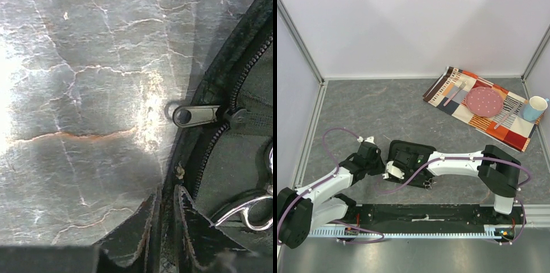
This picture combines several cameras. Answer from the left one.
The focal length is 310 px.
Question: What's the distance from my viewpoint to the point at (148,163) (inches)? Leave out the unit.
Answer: 5.7

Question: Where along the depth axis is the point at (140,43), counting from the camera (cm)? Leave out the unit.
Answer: 12.9

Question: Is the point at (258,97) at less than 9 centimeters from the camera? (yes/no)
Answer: no

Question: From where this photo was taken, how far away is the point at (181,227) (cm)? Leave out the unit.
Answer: 10.7

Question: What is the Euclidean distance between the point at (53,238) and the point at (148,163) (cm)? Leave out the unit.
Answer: 5.6

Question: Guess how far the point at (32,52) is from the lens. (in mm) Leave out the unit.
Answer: 121

